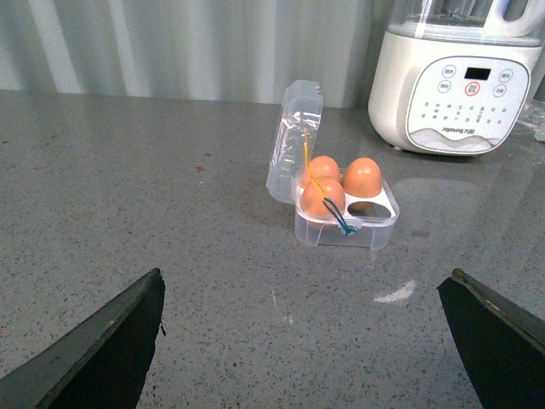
the egg at [322, 165] fingertip range = 10 inches.
